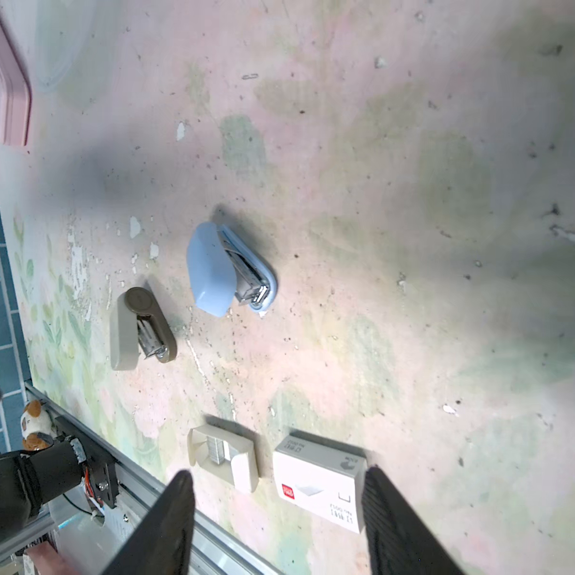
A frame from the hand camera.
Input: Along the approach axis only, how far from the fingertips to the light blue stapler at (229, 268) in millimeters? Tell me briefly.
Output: Close to 105 mm.
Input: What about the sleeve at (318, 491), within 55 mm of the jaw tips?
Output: No
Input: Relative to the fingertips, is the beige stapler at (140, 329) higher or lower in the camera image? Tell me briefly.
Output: In the camera image, the beige stapler at (140, 329) appears higher than the fingertips.
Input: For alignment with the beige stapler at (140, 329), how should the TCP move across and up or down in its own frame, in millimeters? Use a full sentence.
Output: It's 111 mm left and 57 mm down in the gripper's frame.
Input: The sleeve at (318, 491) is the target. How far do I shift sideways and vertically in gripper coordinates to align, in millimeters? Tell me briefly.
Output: Go 27 mm right and 83 mm down.
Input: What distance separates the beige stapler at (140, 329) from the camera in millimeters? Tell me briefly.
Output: It's roughly 276 mm from the lens.
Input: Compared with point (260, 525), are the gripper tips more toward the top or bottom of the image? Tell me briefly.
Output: The gripper tips are nearer the top of the image than point (260, 525).
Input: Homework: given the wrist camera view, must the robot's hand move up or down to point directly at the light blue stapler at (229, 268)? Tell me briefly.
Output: Up from the camera's view.
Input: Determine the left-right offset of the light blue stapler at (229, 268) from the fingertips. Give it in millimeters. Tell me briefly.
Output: For the light blue stapler at (229, 268): 22 mm left.
